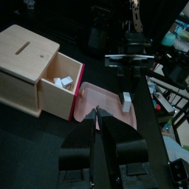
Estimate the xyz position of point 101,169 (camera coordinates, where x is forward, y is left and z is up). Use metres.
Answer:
(0.324, -0.019, -0.156)

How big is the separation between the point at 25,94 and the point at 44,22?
0.493 meters

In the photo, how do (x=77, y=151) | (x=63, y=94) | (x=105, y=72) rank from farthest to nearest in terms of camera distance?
(x=105, y=72) → (x=63, y=94) → (x=77, y=151)

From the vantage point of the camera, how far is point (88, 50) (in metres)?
0.623

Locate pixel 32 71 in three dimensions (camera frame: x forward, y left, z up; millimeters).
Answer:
(296, 162, 47)

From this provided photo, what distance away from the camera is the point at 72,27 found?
0.742 meters

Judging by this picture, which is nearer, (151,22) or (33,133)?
(33,133)

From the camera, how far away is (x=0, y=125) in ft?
1.017

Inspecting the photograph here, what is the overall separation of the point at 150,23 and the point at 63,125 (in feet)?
2.345

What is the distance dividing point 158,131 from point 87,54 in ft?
1.456

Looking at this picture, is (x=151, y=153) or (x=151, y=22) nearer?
(x=151, y=153)

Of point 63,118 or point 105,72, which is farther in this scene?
point 105,72

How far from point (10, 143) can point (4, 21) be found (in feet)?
1.724

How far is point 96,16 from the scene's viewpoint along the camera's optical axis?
56.4 cm

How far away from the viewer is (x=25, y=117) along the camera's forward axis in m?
0.341

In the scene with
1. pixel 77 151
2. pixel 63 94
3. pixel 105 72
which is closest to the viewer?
pixel 77 151

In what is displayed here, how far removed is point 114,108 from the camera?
1.552 ft

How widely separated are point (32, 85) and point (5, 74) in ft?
0.223

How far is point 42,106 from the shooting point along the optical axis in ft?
1.166

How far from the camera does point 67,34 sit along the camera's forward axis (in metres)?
0.679

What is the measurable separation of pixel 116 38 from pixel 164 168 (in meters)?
0.623

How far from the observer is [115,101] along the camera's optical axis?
49.5 centimetres

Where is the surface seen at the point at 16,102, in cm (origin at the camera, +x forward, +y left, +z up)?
(34.1, 23.3, -1.5)
